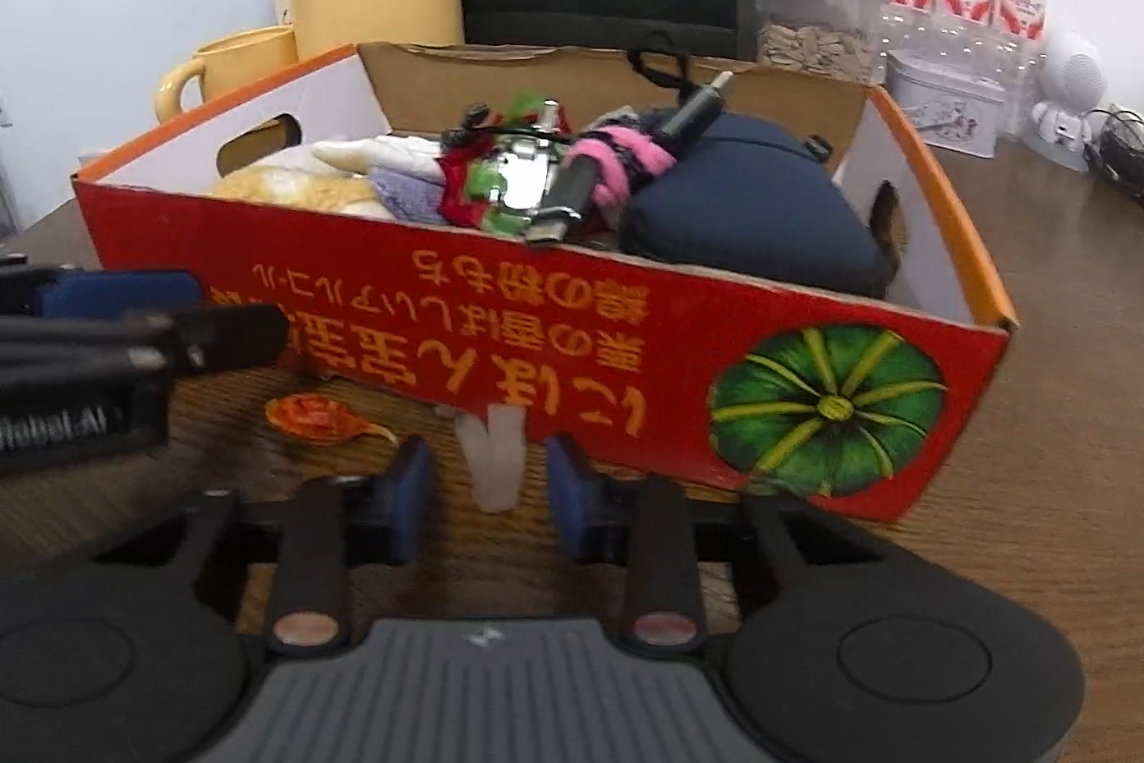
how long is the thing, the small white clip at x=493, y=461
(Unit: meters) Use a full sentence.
Measured along its longest side, the small white clip at x=493, y=461 is about 0.030 meters.
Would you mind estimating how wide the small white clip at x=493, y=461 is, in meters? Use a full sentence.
In reality, the small white clip at x=493, y=461 is 0.018 meters wide.
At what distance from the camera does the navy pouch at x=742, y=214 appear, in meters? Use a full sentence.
The navy pouch at x=742, y=214 sits 0.139 meters from the camera.
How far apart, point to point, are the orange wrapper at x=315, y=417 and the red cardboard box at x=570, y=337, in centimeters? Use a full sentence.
The direct distance between the orange wrapper at x=315, y=417 and the red cardboard box at x=570, y=337 works out to 8.5 centimeters.
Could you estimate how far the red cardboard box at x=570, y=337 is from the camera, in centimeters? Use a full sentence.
The camera is separated from the red cardboard box at x=570, y=337 by 14.8 centimeters.
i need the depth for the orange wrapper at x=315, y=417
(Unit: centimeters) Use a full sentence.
The distance from the camera to the orange wrapper at x=315, y=417 is 18.2 centimeters.
